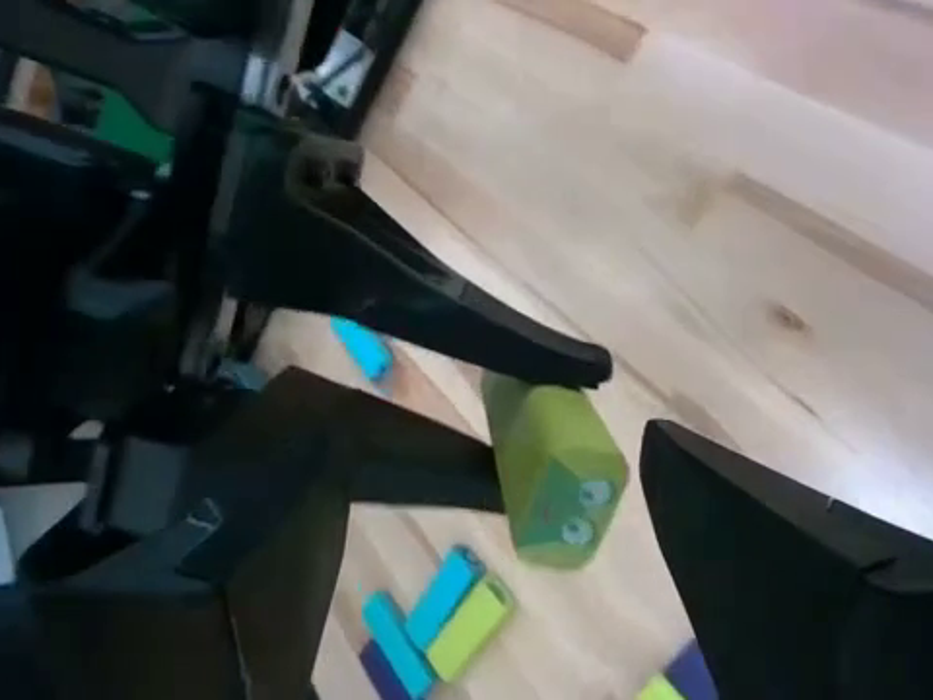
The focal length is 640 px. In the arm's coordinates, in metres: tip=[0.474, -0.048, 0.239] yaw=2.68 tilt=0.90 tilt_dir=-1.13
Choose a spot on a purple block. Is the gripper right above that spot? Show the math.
Purple block: pixel (374, 654)
Where the gripper would land: (530, 453)
Offset right in the image: about -0.312 m
Offset up in the image: about -0.153 m
Image right, in the arm's axes = (cos(yaw), sin(yaw)) = (cos(2.68), sin(2.68)) = (-0.895, 0.445)
Image up, in the arm's axes = (-sin(yaw), cos(yaw)) = (-0.445, -0.895)
Move = offset right * image right + offset up * image up = -0.312 * (-0.895, 0.445) + (-0.153) * (-0.445, -0.895) = (0.347, -0.002) m
New position = tip + move = (0.474, -0.048) + (0.347, -0.002) = (0.821, -0.050) m
Length of the move = sqrt(0.347^2 + (-0.002)^2) = 0.347 m
Lined up (within 0.02 m)? 0.347 >= 0.02, so no
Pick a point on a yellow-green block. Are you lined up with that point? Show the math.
Yellow-green block: pixel (486, 605)
Where the gripper would land: (530, 453)
Offset right in the image: about -0.206 m
Offset up in the image: about -0.100 m
Image right, in the arm's axes = (cos(yaw), sin(yaw)) = (cos(2.68), sin(2.68)) = (-0.895, 0.445)
Image up, in the arm's axes = (-sin(yaw), cos(yaw)) = (-0.445, -0.895)
Move = offset right * image right + offset up * image up = -0.206 * (-0.895, 0.445) + (-0.100) * (-0.445, -0.895) = (0.229, -0.002) m
New position = tip + move = (0.474, -0.048) + (0.229, -0.002) = (0.703, -0.050) m
Length of the move = sqrt(0.229^2 + (-0.002)^2) = 0.229 m
Lined up (within 0.02 m)? 0.229 >= 0.02, so no
